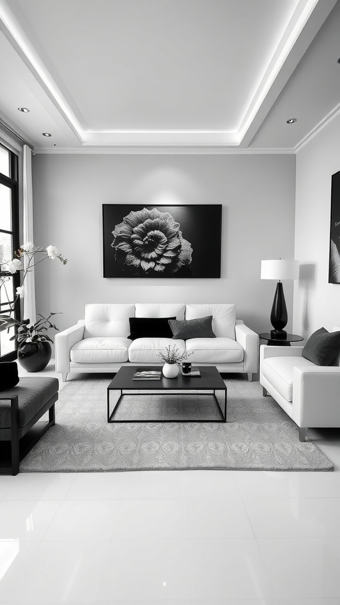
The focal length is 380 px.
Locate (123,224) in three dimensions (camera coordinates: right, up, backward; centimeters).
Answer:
(-66, 110, -540)

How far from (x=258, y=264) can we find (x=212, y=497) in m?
3.84

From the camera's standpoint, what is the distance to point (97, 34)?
304cm

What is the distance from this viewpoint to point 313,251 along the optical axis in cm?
476

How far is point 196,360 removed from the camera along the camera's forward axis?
173 inches

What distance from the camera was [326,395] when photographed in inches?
109

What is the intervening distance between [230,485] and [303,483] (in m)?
0.44

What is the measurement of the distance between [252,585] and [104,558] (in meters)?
0.63

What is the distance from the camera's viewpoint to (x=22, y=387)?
2.83 m

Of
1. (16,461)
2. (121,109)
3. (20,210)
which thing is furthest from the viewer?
(20,210)

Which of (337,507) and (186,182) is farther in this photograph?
(186,182)

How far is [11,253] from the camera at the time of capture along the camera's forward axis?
5121 millimetres

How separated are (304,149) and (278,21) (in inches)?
94.8

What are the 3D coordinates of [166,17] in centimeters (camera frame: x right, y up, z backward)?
(-3, 211, -284)

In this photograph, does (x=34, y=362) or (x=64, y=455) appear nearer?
(x=64, y=455)

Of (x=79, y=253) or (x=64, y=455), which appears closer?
(x=64, y=455)

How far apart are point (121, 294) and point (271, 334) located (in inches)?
85.0

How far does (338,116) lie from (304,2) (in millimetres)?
1699

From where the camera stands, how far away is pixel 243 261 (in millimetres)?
5469

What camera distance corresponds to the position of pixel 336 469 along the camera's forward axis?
8.07ft

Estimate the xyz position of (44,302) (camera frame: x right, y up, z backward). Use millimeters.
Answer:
(-1806, -4, -5516)

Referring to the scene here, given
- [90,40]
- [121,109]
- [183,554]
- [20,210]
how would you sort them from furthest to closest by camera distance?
[20,210] → [121,109] → [90,40] → [183,554]

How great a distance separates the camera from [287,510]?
2.03 metres
